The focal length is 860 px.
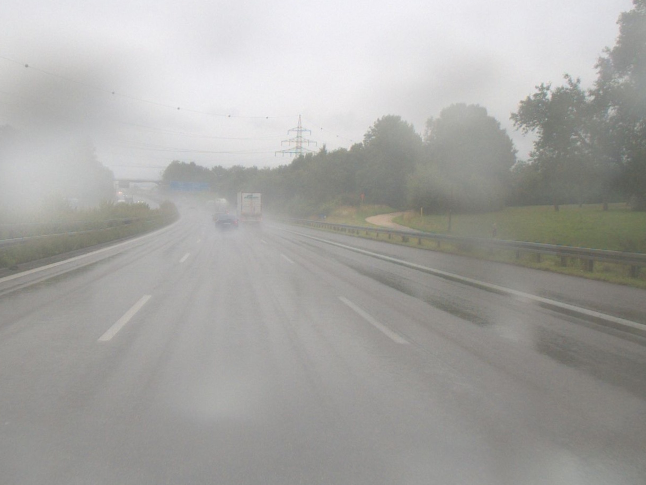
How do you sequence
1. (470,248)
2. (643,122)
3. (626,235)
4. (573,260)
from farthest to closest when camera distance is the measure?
1. (643,122)
2. (470,248)
3. (573,260)
4. (626,235)

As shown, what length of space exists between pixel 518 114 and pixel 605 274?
40515 millimetres

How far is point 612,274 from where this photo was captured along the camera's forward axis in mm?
23101

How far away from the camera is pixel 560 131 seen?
61.6 meters

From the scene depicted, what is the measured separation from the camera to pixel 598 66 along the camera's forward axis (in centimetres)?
5818

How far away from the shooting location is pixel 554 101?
62145 millimetres

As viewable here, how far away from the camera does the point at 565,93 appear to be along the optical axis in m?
65.8

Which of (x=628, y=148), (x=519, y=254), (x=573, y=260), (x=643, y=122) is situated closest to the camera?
(x=573, y=260)

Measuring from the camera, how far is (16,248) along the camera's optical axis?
24.2 meters

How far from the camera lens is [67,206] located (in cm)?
4294

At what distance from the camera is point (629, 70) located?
188 ft

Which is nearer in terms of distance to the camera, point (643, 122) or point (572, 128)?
point (643, 122)

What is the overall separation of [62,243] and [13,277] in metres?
10.4

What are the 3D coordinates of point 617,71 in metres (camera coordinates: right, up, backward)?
(19.28, 10.74, -57.56)

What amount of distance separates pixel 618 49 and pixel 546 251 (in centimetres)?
3286

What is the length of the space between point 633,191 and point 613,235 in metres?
43.1

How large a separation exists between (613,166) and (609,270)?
43.4 m

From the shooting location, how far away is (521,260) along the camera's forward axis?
2931 centimetres

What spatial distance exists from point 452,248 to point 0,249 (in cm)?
2202

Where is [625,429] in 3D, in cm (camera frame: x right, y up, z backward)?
(223, -132, -659)

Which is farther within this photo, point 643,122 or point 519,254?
point 643,122

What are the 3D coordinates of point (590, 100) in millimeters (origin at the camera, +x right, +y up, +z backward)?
(19290, 9804, -63299)

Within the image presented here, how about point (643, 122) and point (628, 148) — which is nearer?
point (643, 122)
